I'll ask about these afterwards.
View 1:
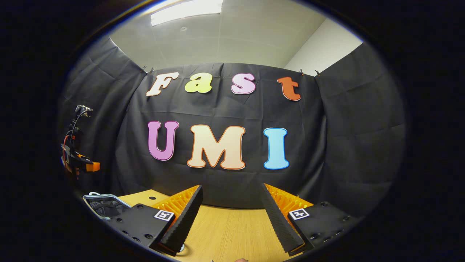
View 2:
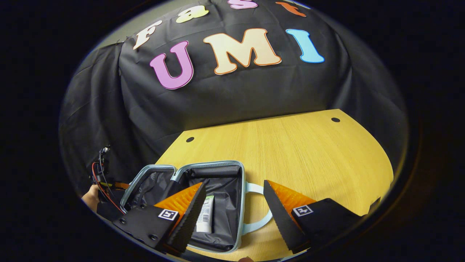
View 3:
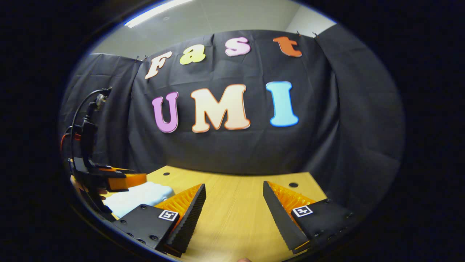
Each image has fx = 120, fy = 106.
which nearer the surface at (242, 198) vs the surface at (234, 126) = surface at (242, 198)
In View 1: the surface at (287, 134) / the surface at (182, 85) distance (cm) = 90.9
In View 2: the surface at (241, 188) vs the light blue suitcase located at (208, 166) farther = light blue suitcase located at (208, 166)
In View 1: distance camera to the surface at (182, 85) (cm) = 80.7
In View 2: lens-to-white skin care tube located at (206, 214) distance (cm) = 23.6
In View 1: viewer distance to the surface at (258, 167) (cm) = 67.0
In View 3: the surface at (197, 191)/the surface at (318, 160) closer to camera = surface at (197, 191)
